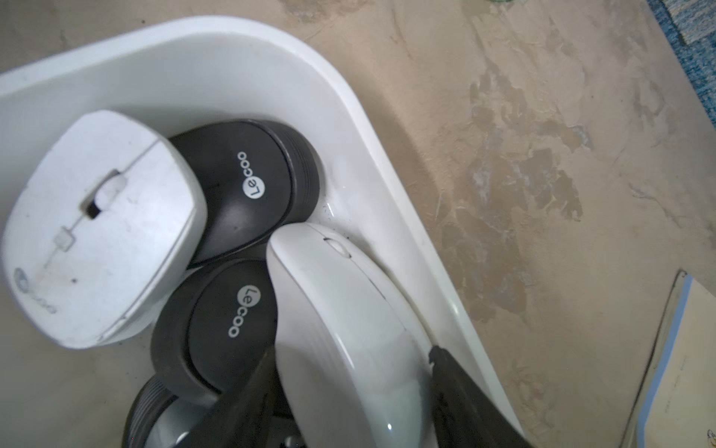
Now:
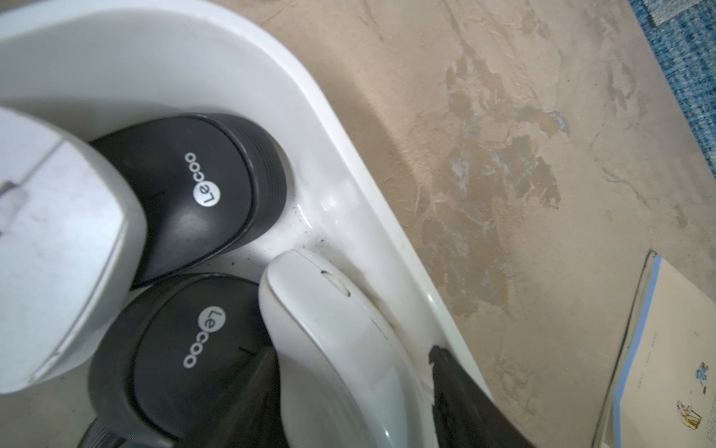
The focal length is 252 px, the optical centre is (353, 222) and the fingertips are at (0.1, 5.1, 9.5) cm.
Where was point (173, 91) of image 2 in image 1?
[232, 100]
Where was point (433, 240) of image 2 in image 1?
[453, 245]
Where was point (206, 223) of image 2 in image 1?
[251, 213]
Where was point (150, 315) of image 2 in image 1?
[200, 290]
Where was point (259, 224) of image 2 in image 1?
[295, 217]
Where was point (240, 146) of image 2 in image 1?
[283, 147]
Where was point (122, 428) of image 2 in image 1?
[177, 387]
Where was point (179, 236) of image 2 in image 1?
[229, 224]
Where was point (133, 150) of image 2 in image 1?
[197, 148]
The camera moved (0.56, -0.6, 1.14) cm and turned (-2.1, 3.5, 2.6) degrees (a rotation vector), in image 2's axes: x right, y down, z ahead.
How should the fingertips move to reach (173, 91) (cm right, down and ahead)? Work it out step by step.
Same point in image 1: (232, 100)
Lens distortion: small
Without the rotation = (232, 100) rotated by (2.1, -3.5, -2.6) degrees = (204, 90)
Disparity in x = 204 - 173 = 31 px
Pixels from centre = 204 - 353 = -149 px
Depth = (focal length * move right - pixels from centre * move ahead) / disparity = (252 * 0.56 - (-149) * 1.14) / 31 = (141.12 - (-169.86)) / 31 = 310.98 / 31 = 10.0 cm
Right of the camera ~ -7.2 cm
Down from the camera ~ -4.9 cm
Offset = (right, down, depth) - fingertips = (-7.2, -4.9, 10.0) - (0.1, 5.1, 9.5) = (-7.3, -10.0, 0.5) cm
Would closing now pinch that exact spot? no
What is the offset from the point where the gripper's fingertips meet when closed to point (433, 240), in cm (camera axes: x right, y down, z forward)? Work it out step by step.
Same point in image 1: (453, 245)
Lens distortion: small
Without the rotation = (453, 245) rotated by (2.1, -3.5, -2.6) degrees = (436, 231)
Disparity in y = 231 - 240 = -9 px, too small to triangulate
Depth ~ 16.8 cm
Right of the camera = (x - centre x) * depth / focal length = (433 - 353) * 16.8 / 252 = 5.3 cm
Down from the camera = (y - centre y) * depth / focal length = (240 - 222) * 16.8 / 252 = 1.2 cm
Offset = (right, down, depth) - fingertips = (5.3, 1.2, 16.8) - (0.1, 5.1, 9.5) = (5.2, -3.9, 7.3) cm
Would closing now pinch that exact spot? no
